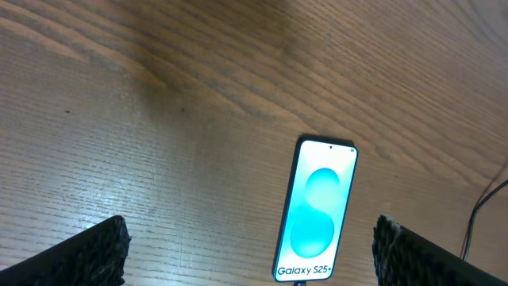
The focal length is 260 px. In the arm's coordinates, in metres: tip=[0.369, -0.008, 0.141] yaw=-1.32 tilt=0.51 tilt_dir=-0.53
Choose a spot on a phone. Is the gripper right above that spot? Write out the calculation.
Phone: pixel (325, 157)
Going straight down, the gripper lands at: (194, 164)
Offset right in the picture ≈ 0.133 m
Offset up in the picture ≈ 0.001 m
Picture right, in the arm's axes = (cos(yaw), sin(yaw)) = (cos(-1.32), sin(-1.32)) = (0.248, -0.969)
Picture up, in the arm's axes = (-sin(yaw), cos(yaw)) = (0.969, 0.248)
Move = offset right × picture right + offset up × picture up = 0.133 × (0.248, -0.969) + 0.001 × (0.969, 0.248) = (0.034, -0.129) m
Goal = tip + move = (0.369, -0.008) + (0.034, -0.129) = (0.403, -0.137) m
Length of the move = √(0.034² + (-0.129)²) = 0.133 m
Lined up (within 0.02 m)? 0.133 ≥ 0.02, so no
